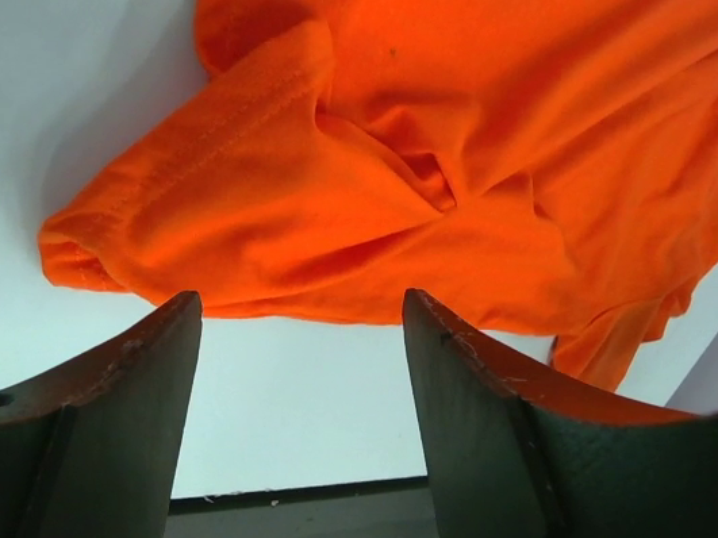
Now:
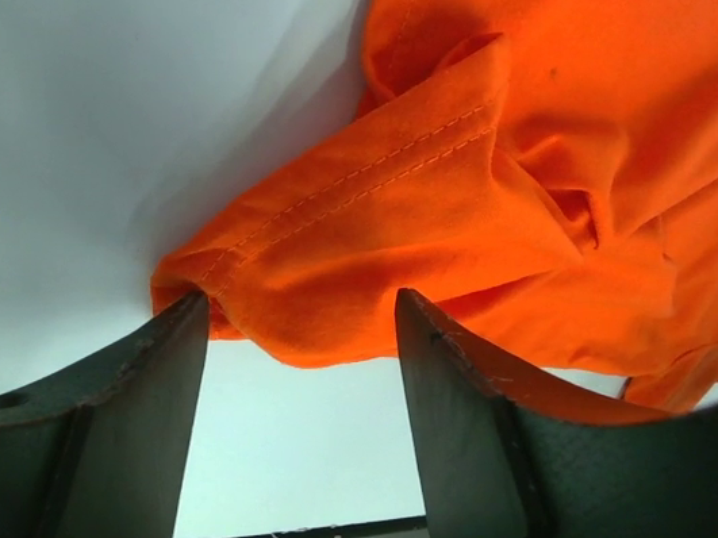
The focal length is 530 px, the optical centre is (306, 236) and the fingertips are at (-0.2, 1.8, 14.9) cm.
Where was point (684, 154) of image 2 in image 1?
[529, 119]
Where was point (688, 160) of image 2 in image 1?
[533, 125]
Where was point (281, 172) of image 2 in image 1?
[143, 139]
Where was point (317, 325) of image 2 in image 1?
[188, 276]
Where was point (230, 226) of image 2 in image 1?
[102, 191]
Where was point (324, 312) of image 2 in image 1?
[195, 264]
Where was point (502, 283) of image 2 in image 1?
[370, 239]
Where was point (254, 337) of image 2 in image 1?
[136, 290]
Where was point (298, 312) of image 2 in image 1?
[170, 266]
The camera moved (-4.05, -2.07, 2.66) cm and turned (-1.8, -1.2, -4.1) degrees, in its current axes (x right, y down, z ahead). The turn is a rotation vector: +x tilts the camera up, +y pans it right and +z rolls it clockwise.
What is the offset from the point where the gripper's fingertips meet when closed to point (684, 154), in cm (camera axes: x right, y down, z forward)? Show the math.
Match in image 1: (529, 119)
Lens distortion: small
Corrected for the turn = (529, 119) rotated by (1.8, 1.2, 4.1) degrees = (552, 117)
Parallax in x = 552 - 684 = -132 px
Pixels from centre = 552 - 306 = 246 px
Depth = (focal length × move right - pixels from centre × move ahead) / parallax = (530 × (-4.05) - 246 × 2.66) / (-132) = (-2146.5 - 654.36) / (-132) = -2800.86 / (-132) = 21.2 cm
Right of the camera ≈ 15.4 cm
Down from the camera ≈ -3.3 cm
Offset = (right, down, depth) - fingertips = (15.4, -3.3, 21.2) - (-0.2, 1.8, 14.9) = (15.6, -5.1, 6.3) cm
Would the fingertips close on that exact spot? no
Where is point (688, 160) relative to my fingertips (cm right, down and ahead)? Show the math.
Match in image 1: (533, 125)
Lens distortion: small
Corrected for the turn = (533, 125) rotated by (1.8, 1.2, 4.1) degrees = (556, 124)
Parallax in x = 556 - 688 = -132 px
Pixels from centre = 556 - 306 = 250 px
Depth = (focal length × move right - pixels from centre × move ahead) / parallax = (530 × (-4.05) - 250 × 2.66) / (-132) = (-2146.5 - 665) / (-132) = -2811.5 / (-132) = 21.3 cm
Right of the camera ≈ 15.6 cm
Down from the camera ≈ -3.1 cm
Offset = (right, down, depth) - fingertips = (15.6, -3.1, 21.3) - (-0.2, 1.8, 14.9) = (15.8, -4.9, 6.4) cm
Would the fingertips close on that exact spot? no
